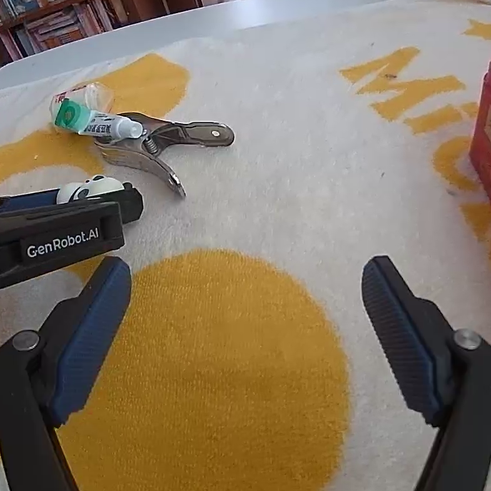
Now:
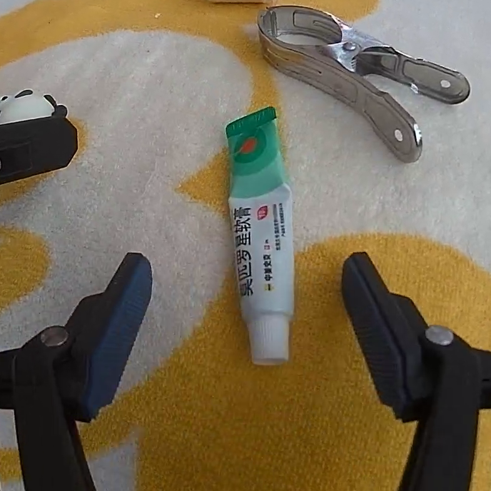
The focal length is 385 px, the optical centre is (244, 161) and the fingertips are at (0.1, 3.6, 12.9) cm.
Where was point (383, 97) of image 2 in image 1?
[159, 164]
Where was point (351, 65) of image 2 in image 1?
[152, 145]
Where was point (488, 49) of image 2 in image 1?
[273, 92]
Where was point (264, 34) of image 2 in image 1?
[99, 145]
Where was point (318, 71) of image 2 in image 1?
[129, 161]
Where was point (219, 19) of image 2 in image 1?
[74, 145]
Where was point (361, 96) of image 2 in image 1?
[152, 166]
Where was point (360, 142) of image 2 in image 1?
[160, 198]
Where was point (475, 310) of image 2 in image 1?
[246, 288]
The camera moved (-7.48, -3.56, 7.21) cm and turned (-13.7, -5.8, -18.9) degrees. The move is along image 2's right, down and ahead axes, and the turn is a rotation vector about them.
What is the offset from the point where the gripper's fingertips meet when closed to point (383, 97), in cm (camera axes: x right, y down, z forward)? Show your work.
Match in image 1: (159, 164)
Lens distortion: small
Corrected for the turn = (159, 164) rotated by (13.7, 5.8, 18.9) degrees = (215, 50)
Shift in x = 215 - 383 = -168 px
Pixels from centre = 215 - 244 = -29 px
Depth = (focal length * move right - pixels from centre * move ahead) / shift = (385 * (-7.48) - (-29) * 7.21) / (-168) = (-2879.8 - (-209.09)) / (-168) = -2670.71 / (-168) = 15.9 cm
Right of the camera ~ 6.1 cm
Down from the camera ~ -2.8 cm
Offset = (right, down, depth) - fingertips = (6.1, -2.8, 15.9) - (0.1, 3.6, 12.9) = (6.0, -6.4, 3.0) cm
Between the fingers? no
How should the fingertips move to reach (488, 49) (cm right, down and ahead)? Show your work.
Match in image 1: (273, 92)
Lens distortion: too large to triangulate
Estimated depth ~ 19.8 cm
Right of the camera ~ 15.3 cm
Down from the camera ~ -7.0 cm
Offset = (right, down, depth) - fingertips = (15.3, -7.0, 19.8) - (0.1, 3.6, 12.9) = (15.2, -10.6, 6.9) cm
Between the fingers? no
